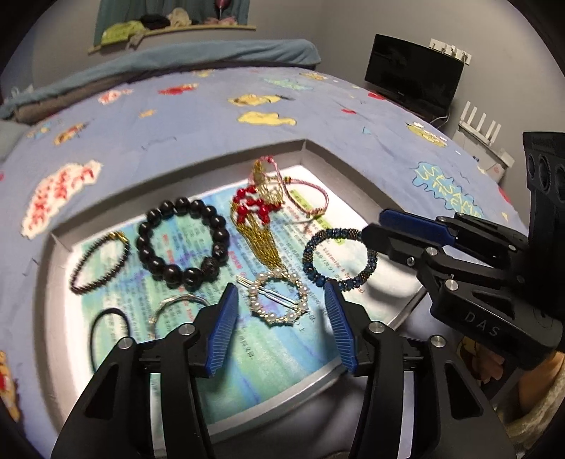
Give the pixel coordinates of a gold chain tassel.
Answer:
(256, 226)

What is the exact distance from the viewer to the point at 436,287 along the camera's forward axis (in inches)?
3.22

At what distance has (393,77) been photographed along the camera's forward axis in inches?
42.13

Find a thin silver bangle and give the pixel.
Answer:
(176, 305)

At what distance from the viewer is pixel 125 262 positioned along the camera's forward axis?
142 millimetres

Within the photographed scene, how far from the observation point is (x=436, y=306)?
78 mm

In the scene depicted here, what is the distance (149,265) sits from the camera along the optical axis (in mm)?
134

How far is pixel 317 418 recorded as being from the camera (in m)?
0.09

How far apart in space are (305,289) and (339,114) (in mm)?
415

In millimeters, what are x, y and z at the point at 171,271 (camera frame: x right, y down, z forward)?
(-75, 26, 132)

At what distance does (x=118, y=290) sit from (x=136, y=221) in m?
0.07

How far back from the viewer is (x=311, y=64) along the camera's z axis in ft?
3.00

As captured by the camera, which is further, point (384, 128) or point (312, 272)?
point (384, 128)

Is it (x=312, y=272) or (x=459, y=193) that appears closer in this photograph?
(x=312, y=272)

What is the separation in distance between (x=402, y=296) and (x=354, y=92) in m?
0.75

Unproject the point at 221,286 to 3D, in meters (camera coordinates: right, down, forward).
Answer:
(-0.041, 0.036, 0.142)

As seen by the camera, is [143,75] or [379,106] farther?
[143,75]

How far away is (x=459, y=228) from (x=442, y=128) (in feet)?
4.62

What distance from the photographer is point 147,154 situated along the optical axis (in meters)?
0.24
